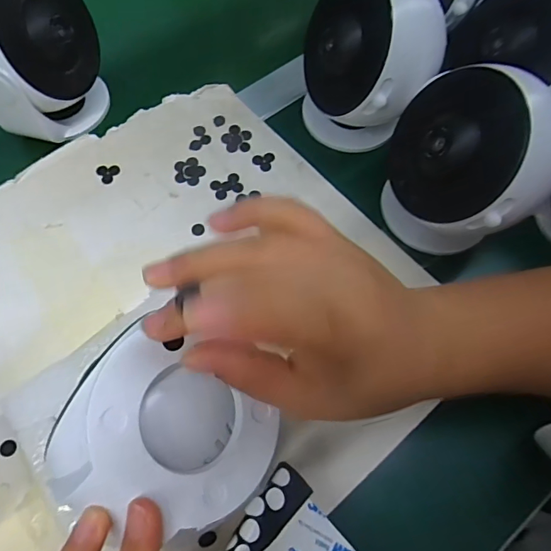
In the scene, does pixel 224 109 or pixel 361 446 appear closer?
pixel 361 446

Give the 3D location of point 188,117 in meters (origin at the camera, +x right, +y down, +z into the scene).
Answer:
(-0.077, -0.140, 0.401)

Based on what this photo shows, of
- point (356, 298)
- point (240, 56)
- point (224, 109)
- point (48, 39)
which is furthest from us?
point (240, 56)

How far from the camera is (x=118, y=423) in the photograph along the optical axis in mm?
180

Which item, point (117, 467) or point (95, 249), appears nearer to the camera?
point (117, 467)

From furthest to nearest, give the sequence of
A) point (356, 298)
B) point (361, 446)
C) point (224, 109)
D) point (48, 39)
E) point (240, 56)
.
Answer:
point (240, 56)
point (224, 109)
point (48, 39)
point (361, 446)
point (356, 298)

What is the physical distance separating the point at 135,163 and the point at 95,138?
0.044m

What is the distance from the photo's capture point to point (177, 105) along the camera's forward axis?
0.405m

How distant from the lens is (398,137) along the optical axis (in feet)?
1.069

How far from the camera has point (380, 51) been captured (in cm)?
31.1

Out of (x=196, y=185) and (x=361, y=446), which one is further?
(x=196, y=185)

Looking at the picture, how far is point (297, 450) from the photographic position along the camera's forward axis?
0.289m

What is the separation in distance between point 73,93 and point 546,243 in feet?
1.301

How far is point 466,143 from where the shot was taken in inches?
11.39

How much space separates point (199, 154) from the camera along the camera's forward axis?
1.281ft

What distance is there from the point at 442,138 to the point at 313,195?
0.380 feet

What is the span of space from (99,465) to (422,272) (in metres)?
0.263

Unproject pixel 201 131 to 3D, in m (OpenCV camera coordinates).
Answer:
(-0.065, -0.126, 0.398)

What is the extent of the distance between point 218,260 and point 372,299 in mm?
56

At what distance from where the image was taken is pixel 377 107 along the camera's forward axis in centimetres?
32.8

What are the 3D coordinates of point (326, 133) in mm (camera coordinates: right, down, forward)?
(45, -126, 408)

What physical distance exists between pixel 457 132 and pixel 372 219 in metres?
0.101

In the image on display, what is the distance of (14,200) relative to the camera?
0.363 meters
